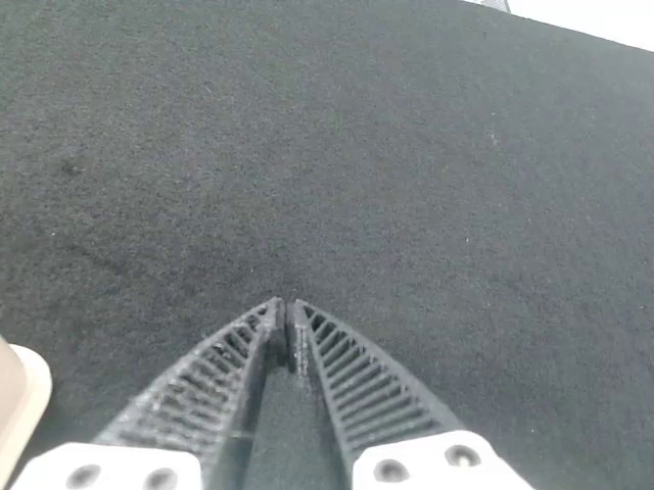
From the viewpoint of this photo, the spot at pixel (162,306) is 21.3 cm away.
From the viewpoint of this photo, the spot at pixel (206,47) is 30.3 cm away.
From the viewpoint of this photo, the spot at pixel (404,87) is 32.0 cm away.
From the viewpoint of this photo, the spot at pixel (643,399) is 23.9 cm away.
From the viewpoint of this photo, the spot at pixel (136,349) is 20.1 cm away.
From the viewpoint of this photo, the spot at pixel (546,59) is 36.9 cm away.
